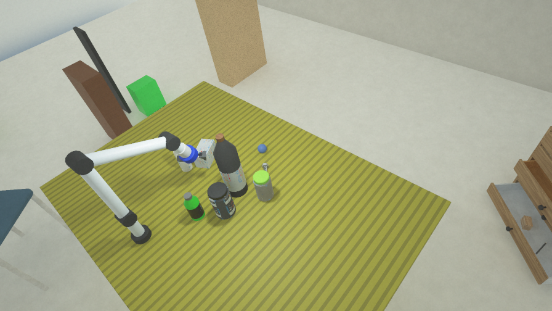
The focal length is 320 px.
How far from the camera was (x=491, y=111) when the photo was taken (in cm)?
246.3

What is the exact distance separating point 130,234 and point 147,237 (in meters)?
0.10

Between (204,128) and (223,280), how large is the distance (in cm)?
82.0

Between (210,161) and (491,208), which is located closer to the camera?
(210,161)

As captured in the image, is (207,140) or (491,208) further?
(491,208)

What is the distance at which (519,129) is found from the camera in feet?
7.56

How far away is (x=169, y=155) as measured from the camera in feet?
5.09

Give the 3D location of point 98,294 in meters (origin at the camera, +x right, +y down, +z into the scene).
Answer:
(-1.030, 0.805, 1.851)

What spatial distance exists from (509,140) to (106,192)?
251.9 cm

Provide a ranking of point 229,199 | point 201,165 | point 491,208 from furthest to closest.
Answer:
point 491,208 > point 201,165 > point 229,199

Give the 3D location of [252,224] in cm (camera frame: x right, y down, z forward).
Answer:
(-9.1, 26.7, 122.8)

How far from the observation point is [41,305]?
1.85 m

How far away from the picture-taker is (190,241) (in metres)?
1.21

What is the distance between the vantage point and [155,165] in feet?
4.97

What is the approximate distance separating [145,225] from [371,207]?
2.885 feet

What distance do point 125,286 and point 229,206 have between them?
1.473 feet

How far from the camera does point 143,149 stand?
104.7 cm

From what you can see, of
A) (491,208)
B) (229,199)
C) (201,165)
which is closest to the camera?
(229,199)

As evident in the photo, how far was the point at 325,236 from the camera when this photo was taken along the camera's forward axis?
1157 mm

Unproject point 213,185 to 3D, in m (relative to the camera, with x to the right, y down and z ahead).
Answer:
(-0.234, 0.112, 1.195)

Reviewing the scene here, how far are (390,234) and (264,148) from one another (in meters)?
0.64

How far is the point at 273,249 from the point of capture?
3.766 feet
